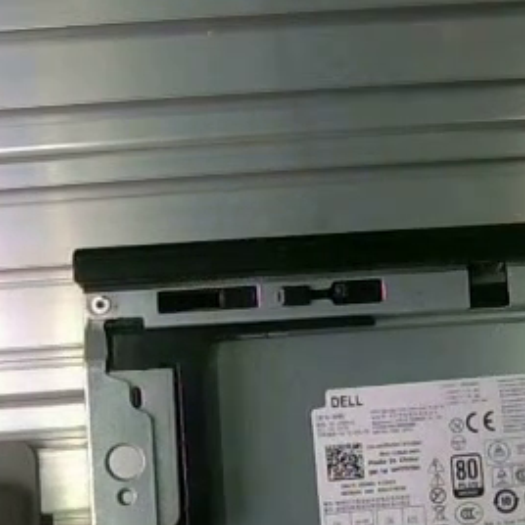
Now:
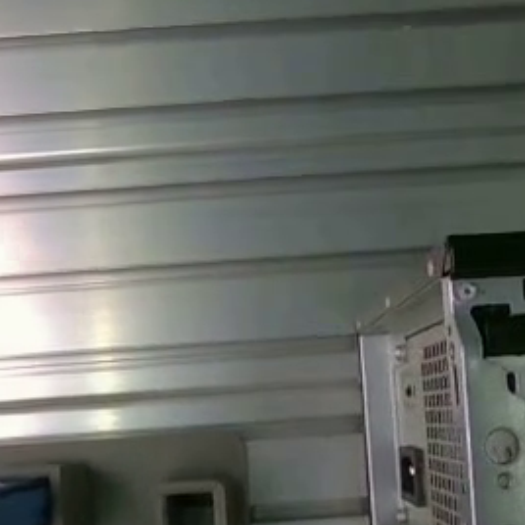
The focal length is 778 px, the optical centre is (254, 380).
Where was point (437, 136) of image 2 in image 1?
[236, 141]
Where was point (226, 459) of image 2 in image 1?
[17, 467]
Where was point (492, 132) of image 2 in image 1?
[291, 137]
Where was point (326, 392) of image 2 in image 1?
hidden
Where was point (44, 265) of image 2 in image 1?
out of view
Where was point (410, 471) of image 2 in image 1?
hidden
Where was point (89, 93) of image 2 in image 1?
out of view
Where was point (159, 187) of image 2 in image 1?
out of view
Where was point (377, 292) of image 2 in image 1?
hidden
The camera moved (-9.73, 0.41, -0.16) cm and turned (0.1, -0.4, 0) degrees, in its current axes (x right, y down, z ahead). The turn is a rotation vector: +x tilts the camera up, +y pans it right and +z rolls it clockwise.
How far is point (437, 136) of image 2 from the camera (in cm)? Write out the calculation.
Match in image 1: (236, 141)
Lens distortion: small
Corrected for the turn = (236, 141) rotated by (-0.1, 0.4, 0) degrees = (241, 143)
Disparity in x = 241 - 437 = -196 px
Pixels from centre = 241 - 254 = -13 px
Depth = (focal length × move right - pixels from centre × move ahead) / disparity = (778 × (-9.73) - (-13) × (-0.16)) / (-196) = (-7569.94 - 2.08) / (-196) = -7572.02 / (-196) = 38.6 cm
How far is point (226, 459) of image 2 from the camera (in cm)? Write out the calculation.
Match in image 1: (17, 467)
Lens distortion: small
Corrected for the turn = (17, 467) rotated by (-0.1, 0.4, 0) degrees = (23, 468)
Disparity in x = 23 - 226 = -203 px
Pixels from centre = 23 - 254 = -231 px
Depth = (focal length × move right - pixels from centre × move ahead) / disparity = (778 × (-9.73) - (-231) × (-0.16)) / (-203) = (-7569.94 - 36.96) / (-203) = -7606.9 / (-203) = 37.5 cm
